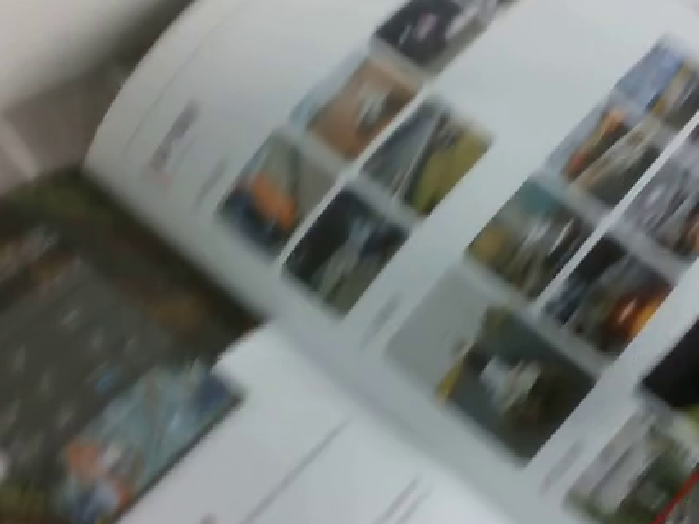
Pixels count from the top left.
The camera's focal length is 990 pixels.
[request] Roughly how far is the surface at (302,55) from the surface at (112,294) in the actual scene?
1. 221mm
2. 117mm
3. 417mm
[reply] 2.
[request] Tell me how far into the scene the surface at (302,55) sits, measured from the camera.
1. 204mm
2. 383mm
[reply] 2.
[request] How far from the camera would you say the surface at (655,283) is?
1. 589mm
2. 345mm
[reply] 2.
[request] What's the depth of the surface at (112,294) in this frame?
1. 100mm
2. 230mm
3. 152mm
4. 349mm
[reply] 4.
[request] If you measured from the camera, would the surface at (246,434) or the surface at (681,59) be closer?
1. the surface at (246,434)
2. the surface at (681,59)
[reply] 1.
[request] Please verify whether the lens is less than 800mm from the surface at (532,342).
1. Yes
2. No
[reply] 1.
